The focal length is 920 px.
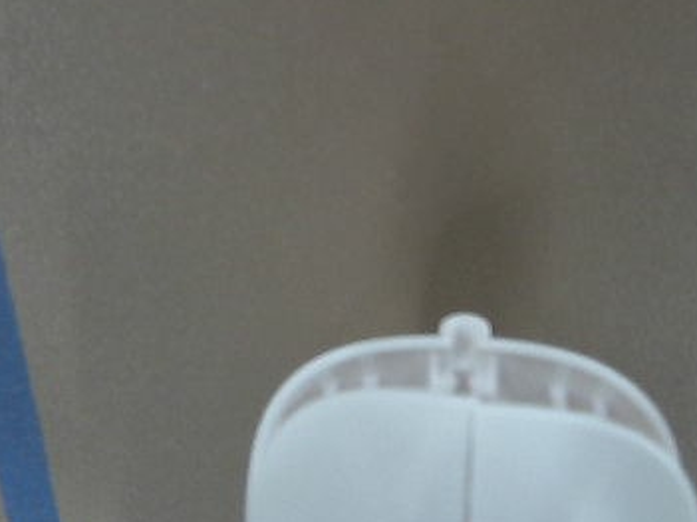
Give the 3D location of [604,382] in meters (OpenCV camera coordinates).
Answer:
(0.044, 0.021, 0.158)

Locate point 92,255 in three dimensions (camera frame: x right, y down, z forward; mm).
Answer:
(-42, -1, 152)

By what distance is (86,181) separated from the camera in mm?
144

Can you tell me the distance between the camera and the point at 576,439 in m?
0.127

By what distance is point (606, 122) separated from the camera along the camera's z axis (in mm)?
132

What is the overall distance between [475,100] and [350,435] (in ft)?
0.166

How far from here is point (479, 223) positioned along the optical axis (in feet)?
0.471

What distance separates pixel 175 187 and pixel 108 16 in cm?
2.8

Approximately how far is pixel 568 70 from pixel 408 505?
0.064 metres

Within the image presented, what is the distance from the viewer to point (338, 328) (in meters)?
0.157

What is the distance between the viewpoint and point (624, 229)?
142mm

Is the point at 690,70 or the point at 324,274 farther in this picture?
the point at 324,274

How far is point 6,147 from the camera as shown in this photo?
142 mm

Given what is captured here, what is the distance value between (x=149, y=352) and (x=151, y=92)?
4.9 centimetres

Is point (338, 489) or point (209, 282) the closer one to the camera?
point (338, 489)

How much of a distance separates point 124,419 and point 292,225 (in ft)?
0.175

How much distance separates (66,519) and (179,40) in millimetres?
105

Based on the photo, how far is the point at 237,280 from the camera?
0.152 metres

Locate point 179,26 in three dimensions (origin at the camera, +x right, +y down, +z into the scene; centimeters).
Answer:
(-2.4, -3.3, 12.9)

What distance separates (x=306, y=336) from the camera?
15.8 centimetres
